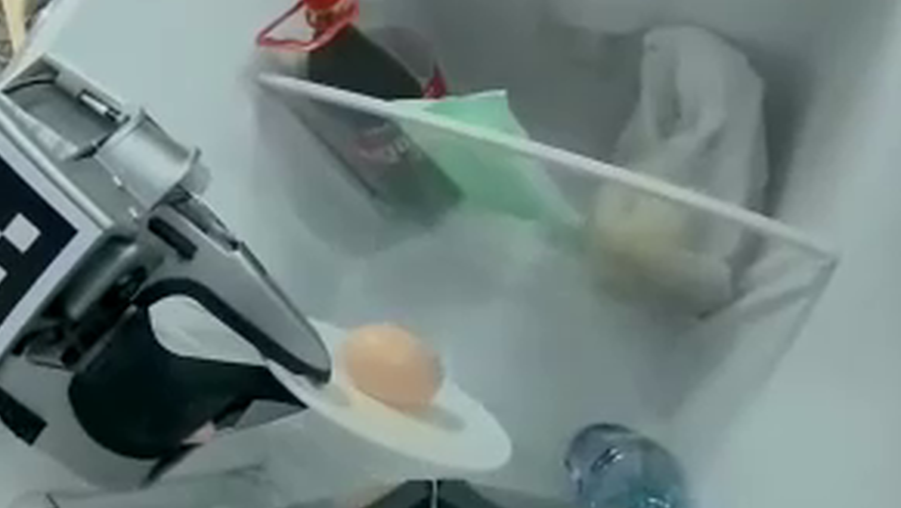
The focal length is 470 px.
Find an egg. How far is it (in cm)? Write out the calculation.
Position in the image: (388, 360)
Endpoints: (344, 341), (438, 388)
Size in the image = √((438 − 344)² + (388 − 341)²) = 105 px
Actual size ≈ 5.5 cm
Distance from the camera = focal length × actual size ÷ size in the image = 470 × 5.5 ÷ 105 = 24.6 cm
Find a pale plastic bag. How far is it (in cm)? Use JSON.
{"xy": [698, 119], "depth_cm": 33.3}
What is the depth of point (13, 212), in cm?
9.3
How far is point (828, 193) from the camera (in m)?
0.233
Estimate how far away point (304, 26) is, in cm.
32.2
